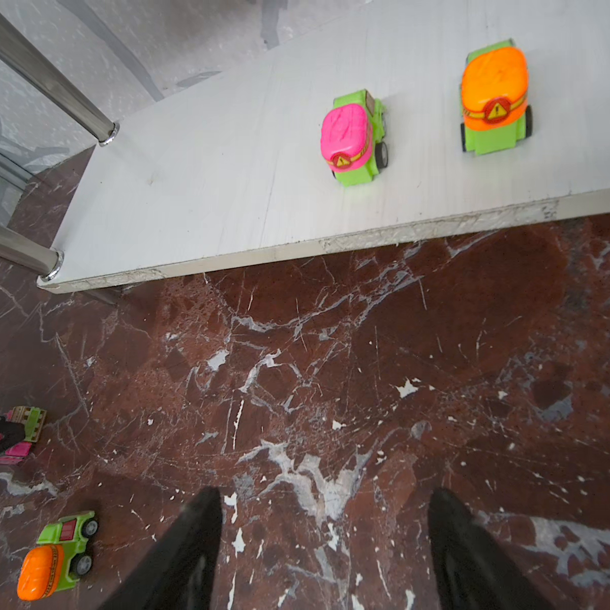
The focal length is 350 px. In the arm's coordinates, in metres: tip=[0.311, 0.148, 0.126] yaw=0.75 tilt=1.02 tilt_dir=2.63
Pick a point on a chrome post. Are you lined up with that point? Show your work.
Chrome post: pixel (2, 30)
Going straight down, the gripper lands at: (411, 499)
Error right in the image ≈ -0.257 m
Error up in the image ≈ 0.331 m
Image right, in the arm's axes = (cos(yaw), sin(yaw)) = (cos(0.75), sin(0.75)) = (0.732, 0.682)
Image up, in the arm's axes = (-sin(yaw), cos(yaw)) = (-0.682, 0.732)
Move = error right × image right + error up × image up = -0.257 × (0.732, 0.682) + 0.331 × (-0.682, 0.732) = (-0.414, 0.067) m
New position = tip + move = (0.311, 0.148) + (-0.414, 0.067) = (-0.103, 0.215) m
Distance to move = √((-0.414)² + 0.067²) = 0.419 m
Lined up (within 0.02 m)? 0.419 ≥ 0.02, so no
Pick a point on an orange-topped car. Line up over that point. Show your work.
Orange-topped car: pixel (497, 113)
Going straight down, the gripper lands at: (411, 499)
Error right in the image ≈ 0.076 m
Error up in the image ≈ 0.136 m
Image right, in the arm's axes = (cos(yaw), sin(yaw)) = (cos(0.75), sin(0.75)) = (0.732, 0.682)
Image up, in the arm's axes = (-sin(yaw), cos(yaw)) = (-0.682, 0.732)
Move = error right × image right + error up × image up = 0.076 × (0.732, 0.682) + 0.136 × (-0.682, 0.732) = (-0.037, 0.151) m
New position = tip + move = (0.311, 0.148) + (-0.037, 0.151) = (0.274, 0.299) m
Distance to move = √((-0.037)² + 0.151²) = 0.155 m
Lined up already (within 0.02 m)? 0.155 ≥ 0.02, so no
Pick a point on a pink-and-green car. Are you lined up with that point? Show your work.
Pink-and-green car: pixel (351, 141)
Going straight down, the gripper lands at: (411, 499)
Error right in the image ≈ 0.012 m, ignoring height (the point only appears left of the landing spot because of the viewpoint)
Error up in the image ≈ 0.150 m
Image right, in the arm's axes = (cos(yaw), sin(yaw)) = (cos(0.75), sin(0.75)) = (0.732, 0.682)
Image up, in the arm's axes = (-sin(yaw), cos(yaw)) = (-0.682, 0.732)
Move = error right × image right + error up × image up = 0.012 × (0.732, 0.682) + 0.150 × (-0.682, 0.732) = (-0.094, 0.118) m
New position = tip + move = (0.311, 0.148) + (-0.094, 0.118) = (0.217, 0.266) m
Distance to move = √((-0.094)² + 0.118²) = 0.151 m
Lined up (within 0.02 m)? 0.151 ≥ 0.02, so no
